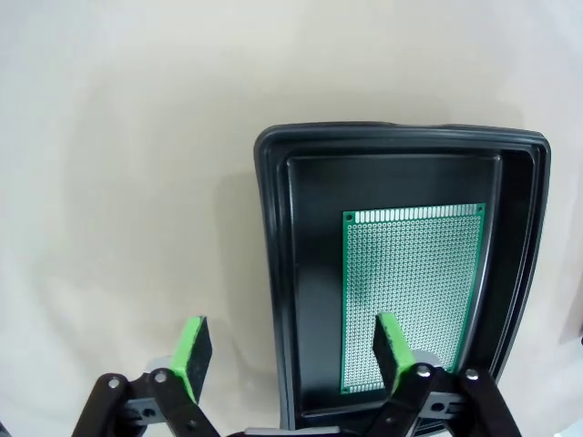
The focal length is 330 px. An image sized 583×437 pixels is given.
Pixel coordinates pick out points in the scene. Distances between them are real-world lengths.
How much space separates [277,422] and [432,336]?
0.120 m

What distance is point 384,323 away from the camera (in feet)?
0.459

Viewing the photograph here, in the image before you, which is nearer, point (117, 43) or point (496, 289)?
point (117, 43)

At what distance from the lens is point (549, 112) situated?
0.474ft

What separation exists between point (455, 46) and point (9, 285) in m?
0.297

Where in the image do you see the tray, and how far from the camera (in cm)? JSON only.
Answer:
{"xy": [271, 272], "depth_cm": 12.8}

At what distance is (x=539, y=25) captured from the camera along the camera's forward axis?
0.128 meters

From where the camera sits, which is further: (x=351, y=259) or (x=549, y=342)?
(x=549, y=342)

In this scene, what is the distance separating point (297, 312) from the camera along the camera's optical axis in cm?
16.9

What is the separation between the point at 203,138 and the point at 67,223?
89mm

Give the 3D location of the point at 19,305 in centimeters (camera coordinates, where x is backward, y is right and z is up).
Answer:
(-16.1, -18.2, -5.5)

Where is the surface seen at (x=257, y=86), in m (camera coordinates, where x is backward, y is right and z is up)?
(-0.135, -0.015, 0.060)

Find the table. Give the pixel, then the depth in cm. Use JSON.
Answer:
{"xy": [138, 183], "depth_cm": 14.5}

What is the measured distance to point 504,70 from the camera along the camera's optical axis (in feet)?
0.449

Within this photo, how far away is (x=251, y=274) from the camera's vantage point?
0.534 ft

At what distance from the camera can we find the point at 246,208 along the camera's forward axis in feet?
0.499

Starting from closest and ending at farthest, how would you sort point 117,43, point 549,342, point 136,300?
point 117,43 → point 136,300 → point 549,342

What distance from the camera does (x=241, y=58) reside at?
0.131m

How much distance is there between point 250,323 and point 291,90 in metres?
0.120

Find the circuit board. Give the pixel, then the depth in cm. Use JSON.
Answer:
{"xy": [413, 291], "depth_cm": 17.2}
